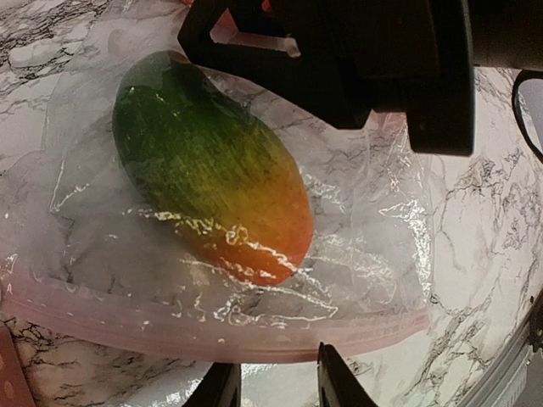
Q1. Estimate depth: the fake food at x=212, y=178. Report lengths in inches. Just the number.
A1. 4.0

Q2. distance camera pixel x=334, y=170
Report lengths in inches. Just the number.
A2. 7.1

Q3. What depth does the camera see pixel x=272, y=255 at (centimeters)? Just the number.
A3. 11.6

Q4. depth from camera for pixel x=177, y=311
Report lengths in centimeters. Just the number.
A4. 13.0

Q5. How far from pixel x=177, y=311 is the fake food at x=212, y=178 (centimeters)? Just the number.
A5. 7.3

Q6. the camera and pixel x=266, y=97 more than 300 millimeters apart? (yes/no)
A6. No.

